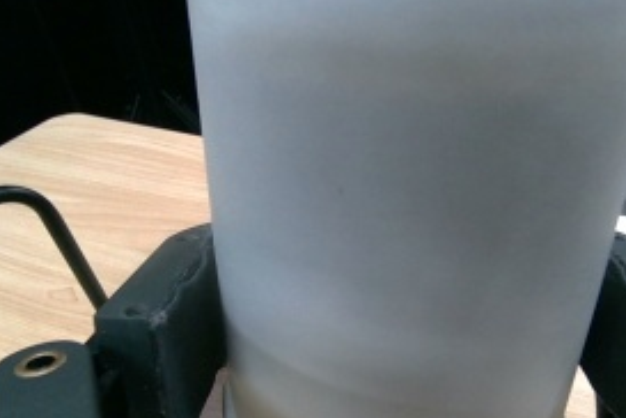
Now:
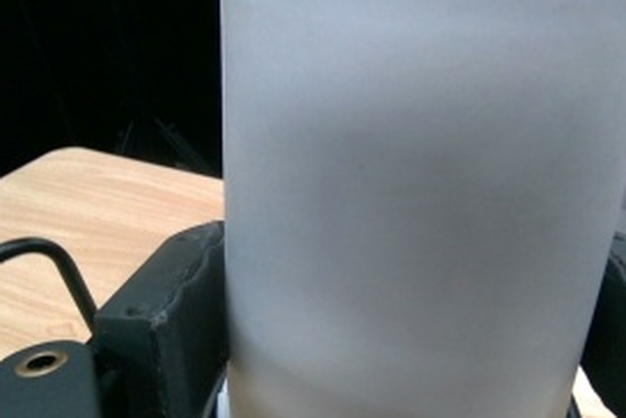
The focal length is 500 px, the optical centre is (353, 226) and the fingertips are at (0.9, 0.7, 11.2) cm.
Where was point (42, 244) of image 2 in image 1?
[27, 194]
